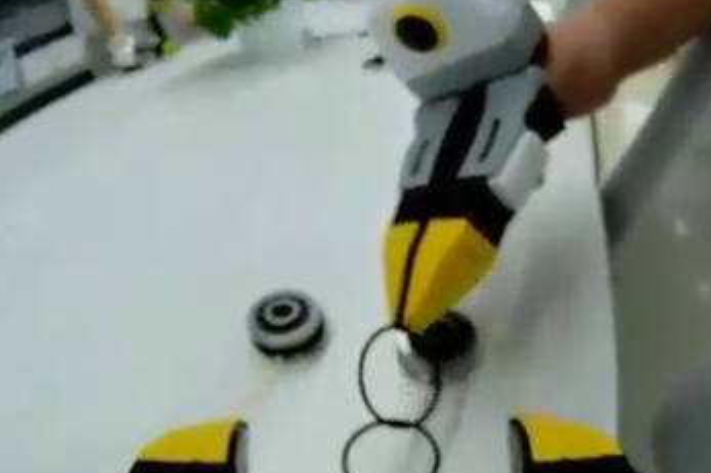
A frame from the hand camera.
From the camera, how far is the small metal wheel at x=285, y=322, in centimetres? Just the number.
22.5

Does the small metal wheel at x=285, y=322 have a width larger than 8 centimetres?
nope

